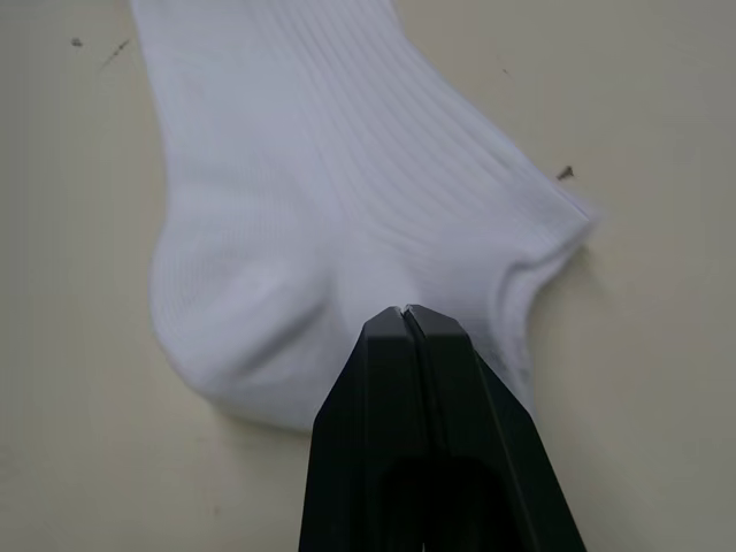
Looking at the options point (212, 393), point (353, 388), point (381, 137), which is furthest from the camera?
point (381, 137)

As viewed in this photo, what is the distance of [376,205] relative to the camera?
0.119m

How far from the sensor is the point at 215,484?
9.8 centimetres

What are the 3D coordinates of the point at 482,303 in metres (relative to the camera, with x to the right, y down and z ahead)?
(0.026, 0.006, 0.100)

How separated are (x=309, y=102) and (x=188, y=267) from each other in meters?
0.065

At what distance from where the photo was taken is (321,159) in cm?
12.6

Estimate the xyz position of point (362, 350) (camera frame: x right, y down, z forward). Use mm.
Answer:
(-1, 12, 73)

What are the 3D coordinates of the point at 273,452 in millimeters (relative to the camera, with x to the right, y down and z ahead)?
(-20, 39, 97)

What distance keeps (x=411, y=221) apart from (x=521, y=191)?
0.030 m

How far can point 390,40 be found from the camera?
0.491 ft

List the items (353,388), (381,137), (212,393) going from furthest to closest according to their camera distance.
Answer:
1. (381,137)
2. (212,393)
3. (353,388)

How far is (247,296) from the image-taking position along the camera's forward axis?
10.2cm

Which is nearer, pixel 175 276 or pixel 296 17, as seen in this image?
pixel 175 276

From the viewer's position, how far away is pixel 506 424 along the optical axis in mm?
62

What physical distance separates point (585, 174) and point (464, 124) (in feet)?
0.128

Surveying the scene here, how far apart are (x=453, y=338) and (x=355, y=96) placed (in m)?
0.094

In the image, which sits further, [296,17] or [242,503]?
[296,17]

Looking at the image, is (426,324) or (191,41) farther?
(191,41)

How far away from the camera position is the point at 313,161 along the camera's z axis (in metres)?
0.126

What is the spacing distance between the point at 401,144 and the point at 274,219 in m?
0.043

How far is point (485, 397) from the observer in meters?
0.064

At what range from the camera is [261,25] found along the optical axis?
0.158 m

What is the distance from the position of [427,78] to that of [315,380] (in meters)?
0.102
